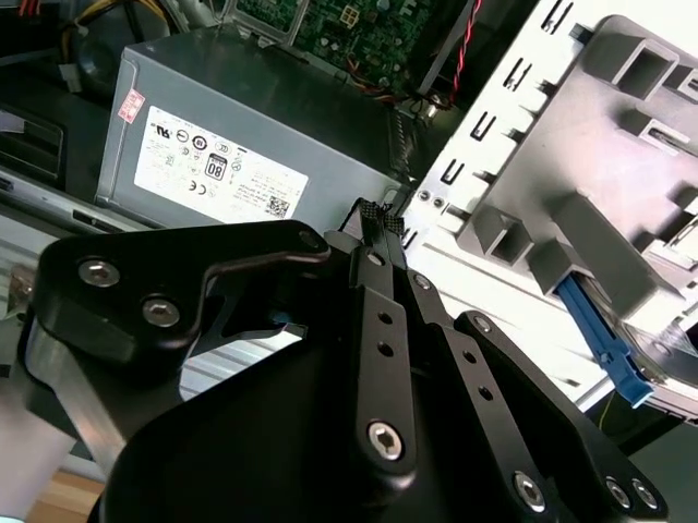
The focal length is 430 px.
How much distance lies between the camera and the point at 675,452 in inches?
63.75

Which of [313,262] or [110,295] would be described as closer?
[110,295]

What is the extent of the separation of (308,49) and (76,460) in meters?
0.666

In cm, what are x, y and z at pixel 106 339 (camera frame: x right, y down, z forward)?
(-3.7, 1.2, 6.6)

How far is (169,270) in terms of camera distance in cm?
8.0

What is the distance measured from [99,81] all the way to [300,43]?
0.162m

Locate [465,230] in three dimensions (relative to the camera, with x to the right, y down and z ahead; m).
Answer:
(0.105, -0.026, 0.386)

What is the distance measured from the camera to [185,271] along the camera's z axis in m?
0.082

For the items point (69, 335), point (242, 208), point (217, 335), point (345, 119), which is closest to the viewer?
point (69, 335)

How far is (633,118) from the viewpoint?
319mm

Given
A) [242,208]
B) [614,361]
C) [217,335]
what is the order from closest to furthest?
[217,335] → [242,208] → [614,361]

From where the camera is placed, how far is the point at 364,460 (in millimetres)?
59

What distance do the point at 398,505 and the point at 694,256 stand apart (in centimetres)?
42.5

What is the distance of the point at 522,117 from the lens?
0.335 m

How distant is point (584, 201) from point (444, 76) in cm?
23.1

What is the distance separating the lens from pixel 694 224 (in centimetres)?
35.5

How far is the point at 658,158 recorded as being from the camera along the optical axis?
33.9cm

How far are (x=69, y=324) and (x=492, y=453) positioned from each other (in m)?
0.070

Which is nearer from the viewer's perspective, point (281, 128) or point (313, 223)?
point (281, 128)

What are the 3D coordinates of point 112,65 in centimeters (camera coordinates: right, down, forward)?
(-17.8, -14.7, 32.4)

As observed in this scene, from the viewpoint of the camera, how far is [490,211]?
0.367m

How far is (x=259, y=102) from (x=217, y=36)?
0.300ft

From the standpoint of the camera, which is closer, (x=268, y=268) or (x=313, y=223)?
(x=268, y=268)
